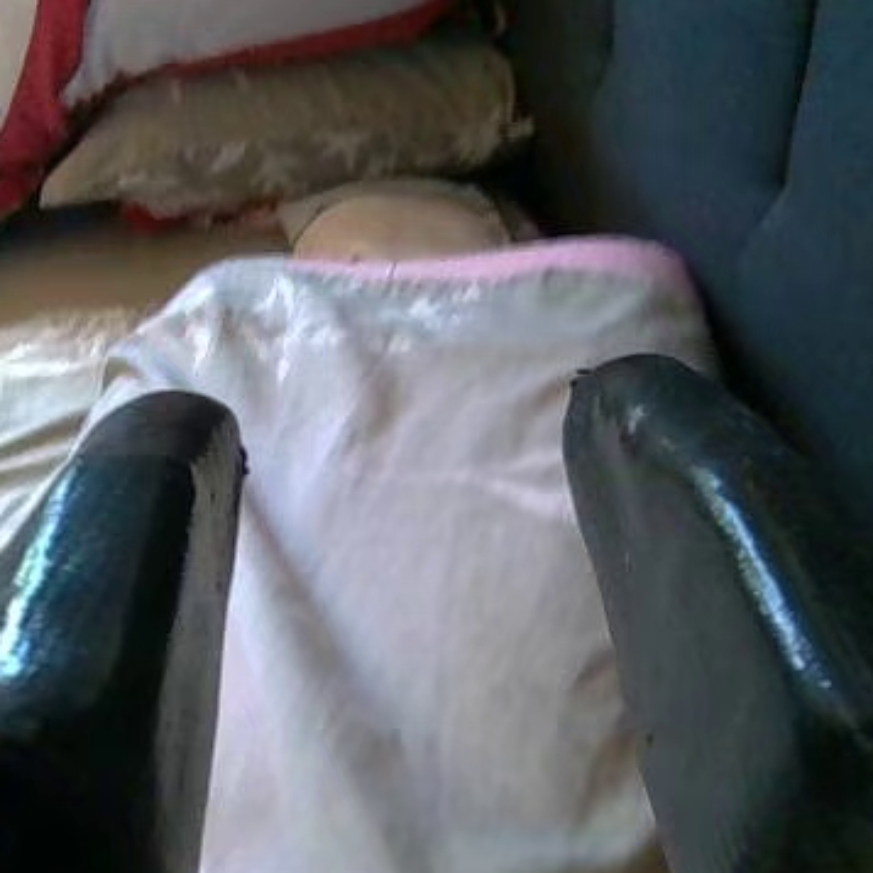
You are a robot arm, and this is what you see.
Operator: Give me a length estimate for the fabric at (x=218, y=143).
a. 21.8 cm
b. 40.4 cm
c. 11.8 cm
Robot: b
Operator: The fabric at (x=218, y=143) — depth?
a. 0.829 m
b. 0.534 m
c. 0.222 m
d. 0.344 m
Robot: a
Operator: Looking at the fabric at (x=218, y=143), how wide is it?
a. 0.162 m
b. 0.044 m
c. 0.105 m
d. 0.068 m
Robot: c
